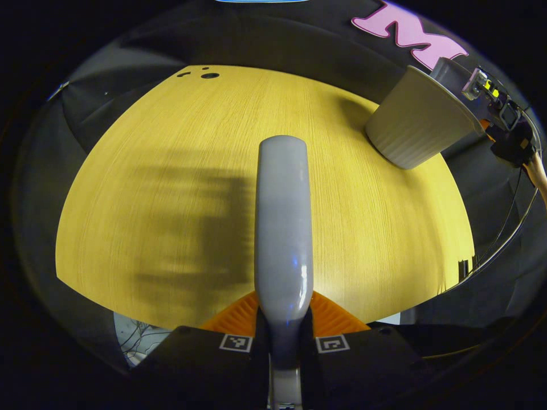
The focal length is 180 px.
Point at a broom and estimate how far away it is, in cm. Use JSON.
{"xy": [284, 228], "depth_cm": 10.8}
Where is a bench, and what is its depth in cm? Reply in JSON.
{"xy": [366, 240], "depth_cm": 25.4}
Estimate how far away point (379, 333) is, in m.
0.062
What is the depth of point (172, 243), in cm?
17.8
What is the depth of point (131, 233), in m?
0.164
